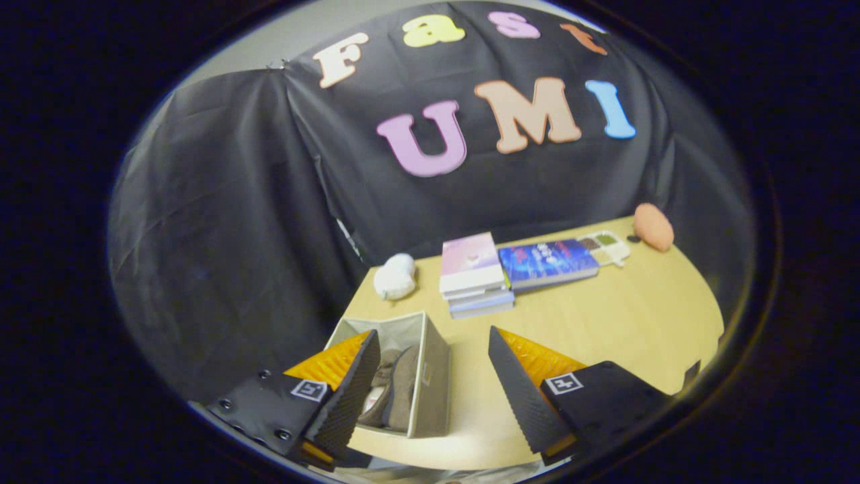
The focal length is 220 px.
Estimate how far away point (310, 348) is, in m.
0.622
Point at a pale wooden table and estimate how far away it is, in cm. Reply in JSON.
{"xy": [605, 316], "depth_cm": 38.5}
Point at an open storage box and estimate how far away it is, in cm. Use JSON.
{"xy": [430, 376], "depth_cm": 29.6}
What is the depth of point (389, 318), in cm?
62.2
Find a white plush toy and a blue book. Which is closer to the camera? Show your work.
White plush toy: at (395, 277), depth: about 67.4 cm
Blue book: at (548, 263), depth: about 54.8 cm
Comparison: 54.8 < 67.4
Answer: blue book
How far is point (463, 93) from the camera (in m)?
0.618
